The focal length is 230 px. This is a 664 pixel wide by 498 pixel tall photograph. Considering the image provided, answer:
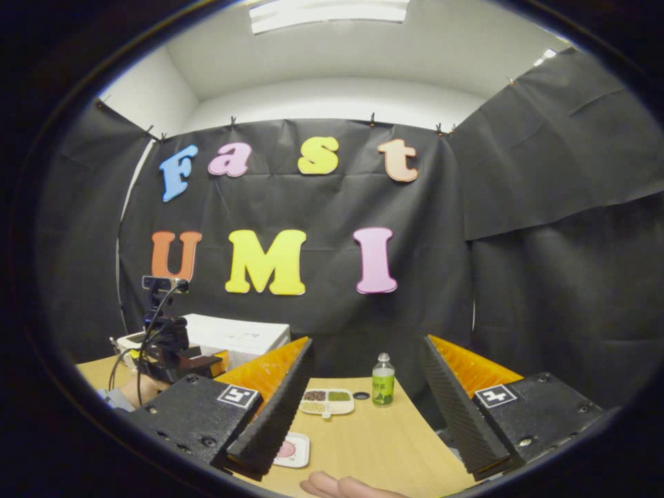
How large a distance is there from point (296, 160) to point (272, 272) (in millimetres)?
597

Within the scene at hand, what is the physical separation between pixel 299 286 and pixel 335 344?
0.301 m

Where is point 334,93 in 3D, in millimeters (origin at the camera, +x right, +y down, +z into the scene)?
(-31, -1177, 1136)

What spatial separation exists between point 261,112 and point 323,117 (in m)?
0.404

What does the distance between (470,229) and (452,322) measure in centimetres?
46.6

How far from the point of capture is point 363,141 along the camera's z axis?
39.86 inches

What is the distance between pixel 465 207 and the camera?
0.862 m

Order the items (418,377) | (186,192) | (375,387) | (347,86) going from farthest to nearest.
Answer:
1. (347,86)
2. (186,192)
3. (418,377)
4. (375,387)

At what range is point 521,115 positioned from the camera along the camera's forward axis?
460mm

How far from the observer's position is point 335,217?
0.921 metres

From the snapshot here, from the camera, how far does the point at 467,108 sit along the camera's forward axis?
3.521 feet

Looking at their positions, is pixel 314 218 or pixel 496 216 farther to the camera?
pixel 314 218

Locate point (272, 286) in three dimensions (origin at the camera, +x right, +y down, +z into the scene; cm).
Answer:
(-24.5, 16.9, 87.5)

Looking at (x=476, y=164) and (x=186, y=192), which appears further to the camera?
(x=186, y=192)

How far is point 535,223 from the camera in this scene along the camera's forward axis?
481mm

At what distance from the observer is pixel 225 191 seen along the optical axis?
95.7 cm

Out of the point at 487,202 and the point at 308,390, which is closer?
the point at 308,390

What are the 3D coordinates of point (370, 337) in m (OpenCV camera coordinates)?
(0.145, 0.403, 0.811)

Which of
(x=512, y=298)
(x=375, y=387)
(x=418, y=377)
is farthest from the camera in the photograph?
(x=418, y=377)

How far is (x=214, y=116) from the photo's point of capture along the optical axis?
1015mm

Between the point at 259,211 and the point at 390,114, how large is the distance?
0.980 meters

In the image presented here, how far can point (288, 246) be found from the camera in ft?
2.979

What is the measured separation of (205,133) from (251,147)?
36.5 centimetres
